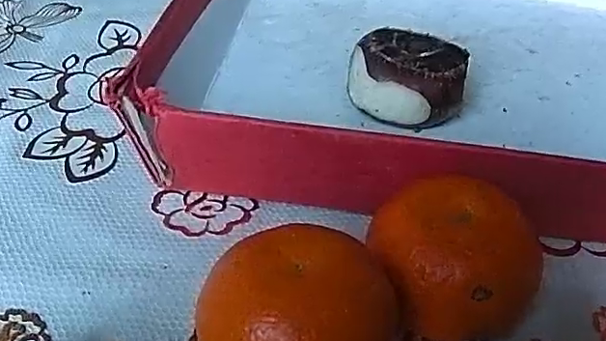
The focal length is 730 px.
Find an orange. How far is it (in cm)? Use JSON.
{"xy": [293, 311], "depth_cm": 14.2}
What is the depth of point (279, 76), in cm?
26.9
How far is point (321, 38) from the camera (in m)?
0.295
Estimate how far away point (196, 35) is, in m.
0.260
